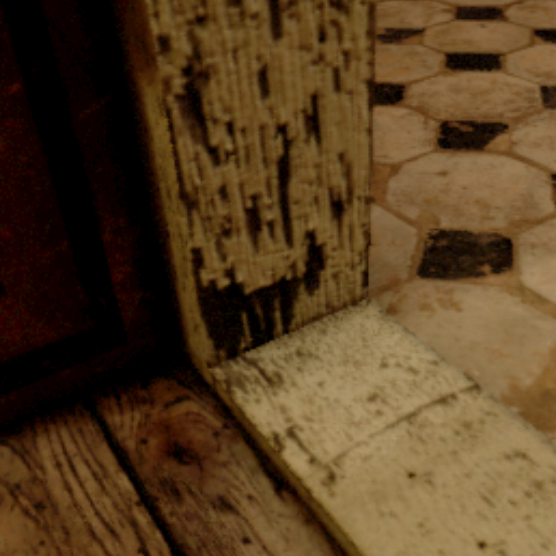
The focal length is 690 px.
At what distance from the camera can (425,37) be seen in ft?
5.84

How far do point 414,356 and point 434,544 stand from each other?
240mm

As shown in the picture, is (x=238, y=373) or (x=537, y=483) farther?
(x=238, y=373)

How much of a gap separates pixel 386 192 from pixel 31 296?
2.08ft

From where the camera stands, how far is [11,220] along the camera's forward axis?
655 mm

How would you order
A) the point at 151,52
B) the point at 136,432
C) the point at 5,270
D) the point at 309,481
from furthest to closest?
the point at 136,432
the point at 5,270
the point at 309,481
the point at 151,52

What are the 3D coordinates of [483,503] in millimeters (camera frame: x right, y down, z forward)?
(183, 202, 600)

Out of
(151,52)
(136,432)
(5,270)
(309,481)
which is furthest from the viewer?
(136,432)

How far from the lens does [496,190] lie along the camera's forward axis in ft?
3.69

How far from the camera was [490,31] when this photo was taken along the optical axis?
1.79 metres

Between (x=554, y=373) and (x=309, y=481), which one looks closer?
(x=309, y=481)

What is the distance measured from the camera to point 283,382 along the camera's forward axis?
2.44ft

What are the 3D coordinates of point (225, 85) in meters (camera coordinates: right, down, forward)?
(-0.05, -0.17, 0.62)

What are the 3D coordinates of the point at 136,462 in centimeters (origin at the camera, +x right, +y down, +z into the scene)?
(-15, 19, 70)

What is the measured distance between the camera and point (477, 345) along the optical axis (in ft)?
2.69

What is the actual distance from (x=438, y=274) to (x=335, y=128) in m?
0.32

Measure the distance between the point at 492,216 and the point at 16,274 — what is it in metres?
0.70

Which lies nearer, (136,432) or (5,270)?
(5,270)

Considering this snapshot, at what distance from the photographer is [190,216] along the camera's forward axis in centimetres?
66

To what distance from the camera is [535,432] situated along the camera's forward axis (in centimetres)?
67

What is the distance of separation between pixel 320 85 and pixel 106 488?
446mm

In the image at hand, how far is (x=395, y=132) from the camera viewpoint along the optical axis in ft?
4.36

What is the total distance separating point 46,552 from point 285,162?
436 millimetres
